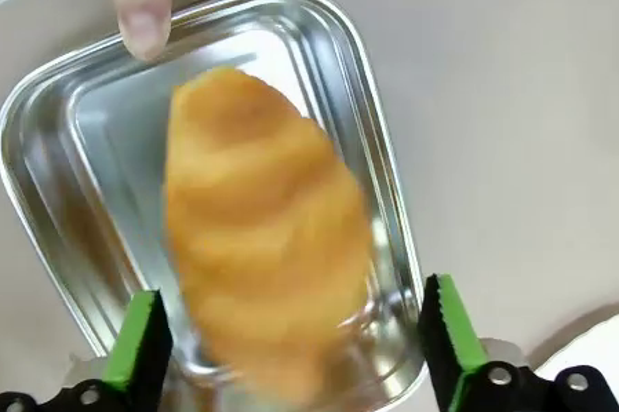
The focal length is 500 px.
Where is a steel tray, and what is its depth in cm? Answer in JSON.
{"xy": [83, 121], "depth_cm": 19.9}
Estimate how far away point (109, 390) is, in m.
0.10
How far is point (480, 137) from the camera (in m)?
0.23
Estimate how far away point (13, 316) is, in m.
0.23
